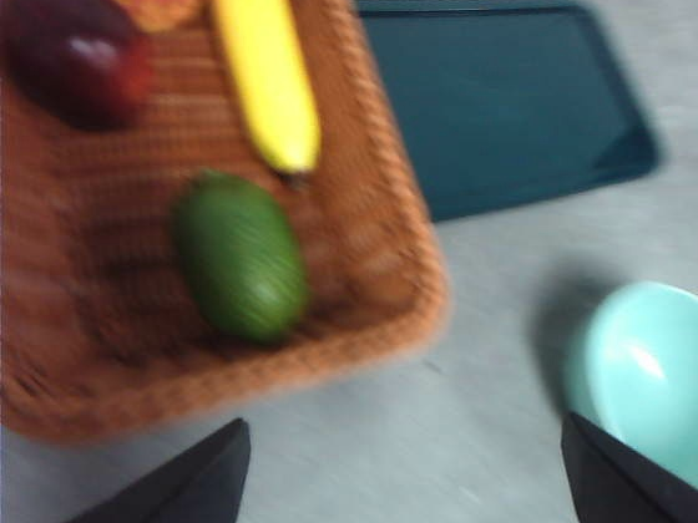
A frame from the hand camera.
<question>Can the hand, opened 5.3 inches, get around the avocado? Reply YES or NO.</question>
<answer>YES</answer>
<question>Estimate the camera's range to the woven basket. Give it in inches.</question>
<answer>10.7</answer>
<question>What's the distance from my viewpoint to the avocado (inches)?</question>
<answer>9.9</answer>
<question>What would a ruler say the avocado is, lengthwise (inches)?</question>
<answer>3.4</answer>
<question>Please estimate how far the woven basket located at (112,351) lies from the banana located at (256,26). Give it in inches.</question>
<answer>7.3</answer>
